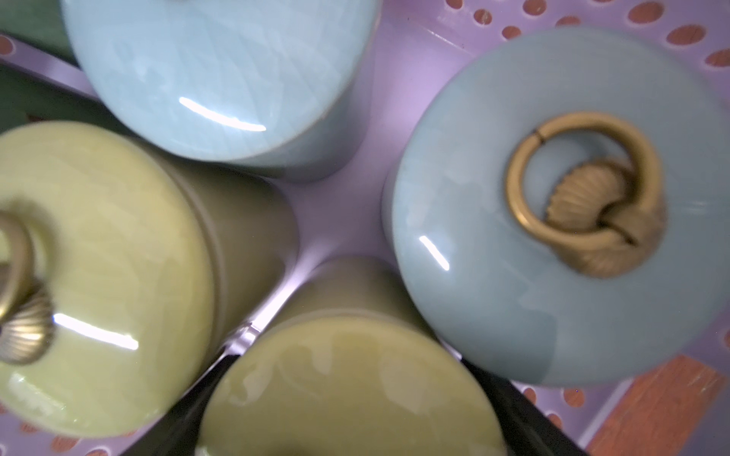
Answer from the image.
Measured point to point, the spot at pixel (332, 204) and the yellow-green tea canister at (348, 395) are 9.6 centimeters apart.
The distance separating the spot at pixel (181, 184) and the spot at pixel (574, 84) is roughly 9.0 centimeters.
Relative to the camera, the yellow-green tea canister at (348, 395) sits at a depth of 5.7 centimeters.
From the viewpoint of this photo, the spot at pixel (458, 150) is 5.4 centimeters away.
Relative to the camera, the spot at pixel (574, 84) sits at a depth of 5.0 centimeters.
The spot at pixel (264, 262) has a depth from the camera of 9.9 centimeters.
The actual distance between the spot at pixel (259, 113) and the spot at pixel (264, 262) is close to 5.7 centimeters.
